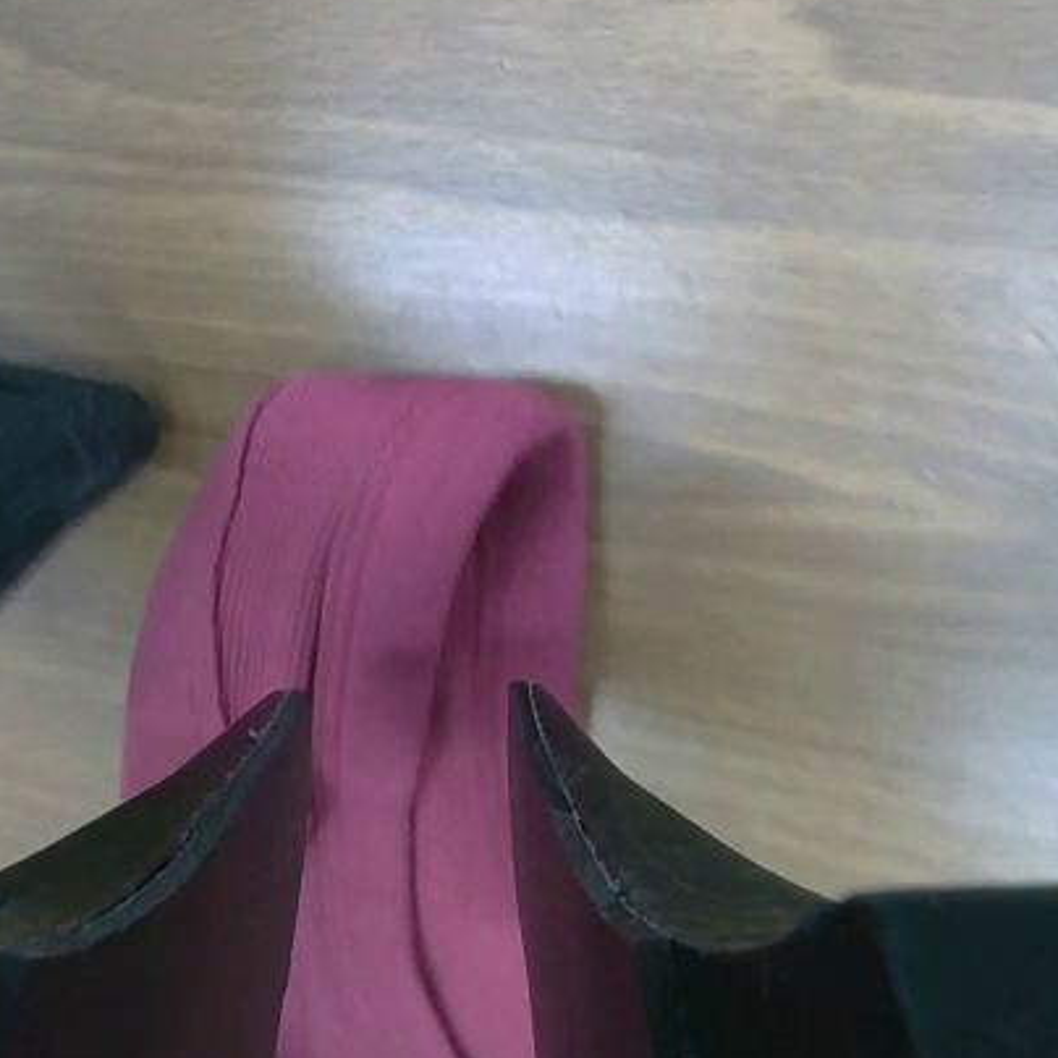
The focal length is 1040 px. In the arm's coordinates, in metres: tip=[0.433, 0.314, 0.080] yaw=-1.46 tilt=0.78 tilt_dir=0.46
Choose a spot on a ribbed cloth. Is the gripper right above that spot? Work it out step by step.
Ribbed cloth: at (381, 548)
Spot straight below the gripper: (481, 652)
Error right in the image ≈ -0.017 m
Error up in the image ≈ 0.019 m
Image right, in the arm's axes = (cos(yaw), sin(yaw)) = (cos(-1.46), sin(-1.46)) = (0.111, -0.994)
Image up, in the arm's axes = (-sin(yaw), cos(yaw)) = (0.994, 0.111)
Move = error right × image right + error up × image up = -0.017 × (0.111, -0.994) + 0.019 × (0.994, 0.111) = (0.017, 0.019) m
Goal = tip + move = (0.433, 0.314) + (0.017, 0.019) = (0.450, 0.333) m
Length of the move = √(0.017² + 0.019²) = 0.025 m
Lined up (within 0.02 m)? 0.025 ≥ 0.02, so no
